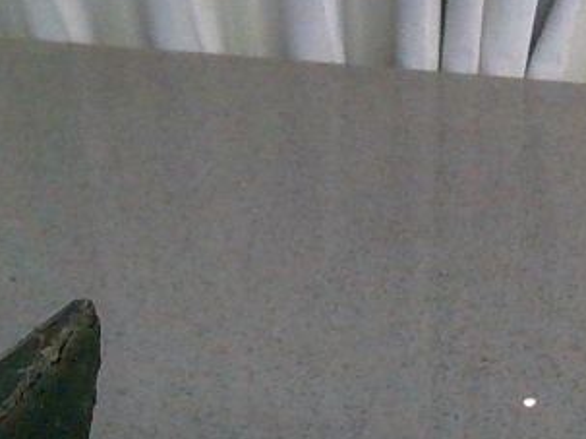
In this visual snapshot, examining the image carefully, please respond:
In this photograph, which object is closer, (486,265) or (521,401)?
(521,401)

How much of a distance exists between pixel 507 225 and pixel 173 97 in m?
0.314

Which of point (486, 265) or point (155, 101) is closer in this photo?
point (486, 265)

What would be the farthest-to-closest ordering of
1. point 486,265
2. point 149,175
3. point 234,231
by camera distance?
point 149,175
point 234,231
point 486,265

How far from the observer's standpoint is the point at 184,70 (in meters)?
0.701

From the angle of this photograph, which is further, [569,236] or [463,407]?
[569,236]

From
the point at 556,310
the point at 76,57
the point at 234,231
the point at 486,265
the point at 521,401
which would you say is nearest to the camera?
the point at 521,401

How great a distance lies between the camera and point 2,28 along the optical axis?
818 mm

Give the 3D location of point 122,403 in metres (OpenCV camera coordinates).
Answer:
(-0.084, 0.091, 0.402)

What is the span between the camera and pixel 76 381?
0.094m

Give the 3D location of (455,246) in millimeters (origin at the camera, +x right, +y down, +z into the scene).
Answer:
(102, 17, 477)

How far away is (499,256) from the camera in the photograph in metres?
0.467

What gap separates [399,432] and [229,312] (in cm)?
12.4

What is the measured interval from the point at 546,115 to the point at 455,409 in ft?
0.993

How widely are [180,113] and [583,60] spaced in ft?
1.118

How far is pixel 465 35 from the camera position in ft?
2.086

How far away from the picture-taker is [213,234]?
504 mm

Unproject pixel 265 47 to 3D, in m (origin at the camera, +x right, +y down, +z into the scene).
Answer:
(-0.025, -0.164, 0.728)

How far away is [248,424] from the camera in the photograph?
38.5 cm

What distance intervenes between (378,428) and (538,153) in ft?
0.885

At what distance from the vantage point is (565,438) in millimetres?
362

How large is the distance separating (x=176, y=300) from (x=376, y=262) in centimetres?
12.0

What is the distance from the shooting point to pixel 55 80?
70.2 centimetres
